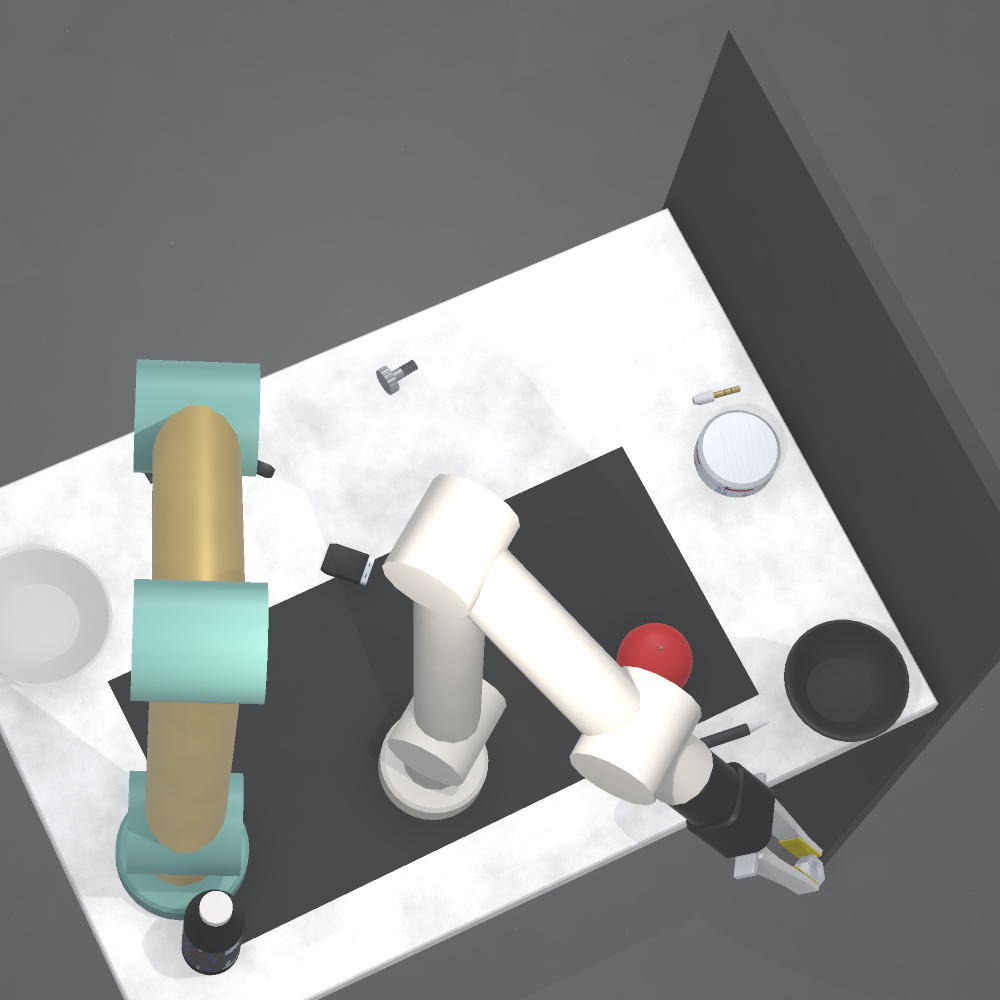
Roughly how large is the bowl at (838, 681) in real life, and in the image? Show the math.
Physical size ≈ 12.4 cm
Opposite edges: (784, 681), (908, 681)
Size in pixels = 908 - 784 = 124 px
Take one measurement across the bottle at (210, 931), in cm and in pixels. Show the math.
Physical size ≈ 5.3 cm
Opposite edges: (183, 928), (241, 936)
Size in pixels = sqrt((241 - 183)^2 + (936 - 928)^2) = 59 px
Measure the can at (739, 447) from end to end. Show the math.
Physical size ≈ 8.9 cm
Opposite edges: (717, 492), (756, 415)
Size in pixels = sqrt((756 - 717)^2 + (492 - 415)^2) = 86 px
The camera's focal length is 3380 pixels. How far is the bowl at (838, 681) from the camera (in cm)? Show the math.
Distance from the camera = focal length * physical size / size in pixels = 3380 * 12.4 / 124 = 338.0 cm
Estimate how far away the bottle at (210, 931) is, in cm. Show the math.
Distance from the camera = focal length * physical size / size in pixels = 3380 * 5.3 / 59 = 303.6 cm
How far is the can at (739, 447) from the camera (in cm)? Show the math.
Distance from the camera = focal length * physical size / size in pixels = 3380 * 8.9 / 86 = 349.8 cm
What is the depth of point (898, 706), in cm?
334.7
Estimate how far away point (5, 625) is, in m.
3.303
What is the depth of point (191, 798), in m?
2.930
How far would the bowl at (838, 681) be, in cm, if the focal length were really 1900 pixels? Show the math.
Distance from the camera = focal length * physical size / size in pixels = 1900 * 12.4 / 124 = 190.0 cm
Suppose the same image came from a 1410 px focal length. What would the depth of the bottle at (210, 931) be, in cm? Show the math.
Distance from the camera = focal length * physical size / size in pixels = 1410 * 5.3 / 59 = 126.7 cm
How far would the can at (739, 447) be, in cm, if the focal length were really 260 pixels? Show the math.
Distance from the camera = focal length * physical size / size in pixels = 260 * 8.9 / 86 = 26.9 cm
